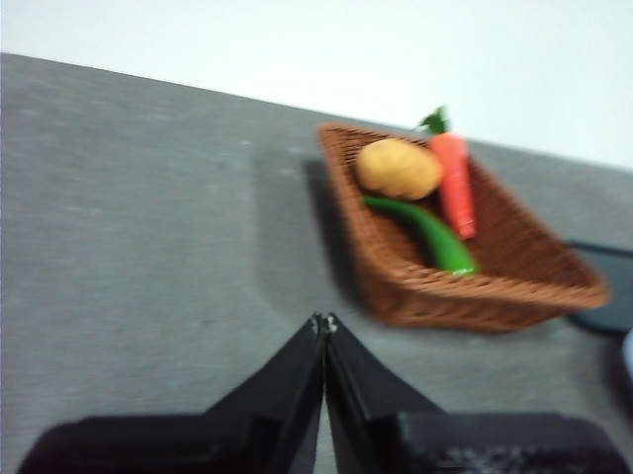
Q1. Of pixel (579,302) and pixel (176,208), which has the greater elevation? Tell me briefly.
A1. It's pixel (579,302).

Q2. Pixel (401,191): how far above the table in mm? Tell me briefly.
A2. It's 29 millimetres up.

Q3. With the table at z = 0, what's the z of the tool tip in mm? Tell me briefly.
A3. The drop is 125 millimetres.

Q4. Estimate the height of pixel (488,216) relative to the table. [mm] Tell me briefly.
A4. It's 39 millimetres up.

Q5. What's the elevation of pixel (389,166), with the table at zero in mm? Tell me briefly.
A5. It's 52 millimetres up.

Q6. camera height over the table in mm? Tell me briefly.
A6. It's 216 millimetres up.

